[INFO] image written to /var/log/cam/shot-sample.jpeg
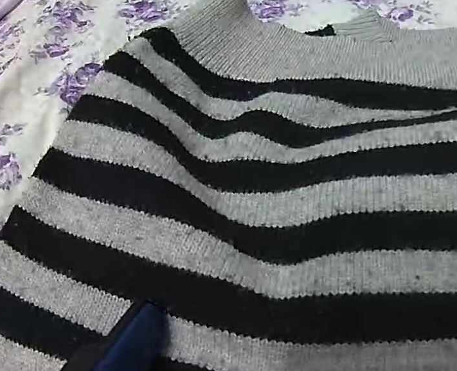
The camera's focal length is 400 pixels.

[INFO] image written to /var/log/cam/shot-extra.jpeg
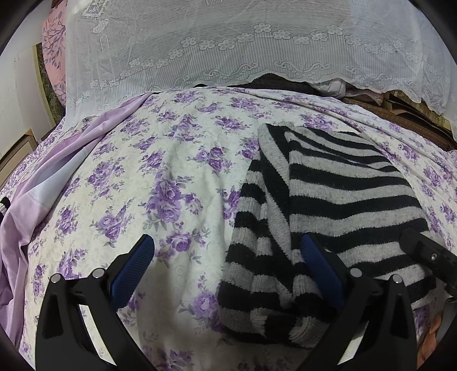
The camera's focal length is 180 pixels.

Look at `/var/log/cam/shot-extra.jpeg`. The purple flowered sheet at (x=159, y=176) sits 6.8 in from the camera.
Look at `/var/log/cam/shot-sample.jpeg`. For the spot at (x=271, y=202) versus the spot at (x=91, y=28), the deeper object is the spot at (x=91, y=28).
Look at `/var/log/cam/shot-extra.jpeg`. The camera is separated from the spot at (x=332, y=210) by 4.7 in.
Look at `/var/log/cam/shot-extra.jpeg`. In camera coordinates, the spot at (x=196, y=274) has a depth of 5.0 in.
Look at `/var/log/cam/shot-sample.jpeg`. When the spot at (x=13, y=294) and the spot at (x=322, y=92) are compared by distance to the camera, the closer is the spot at (x=13, y=294).
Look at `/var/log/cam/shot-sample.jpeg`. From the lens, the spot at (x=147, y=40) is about 7.4 in away.
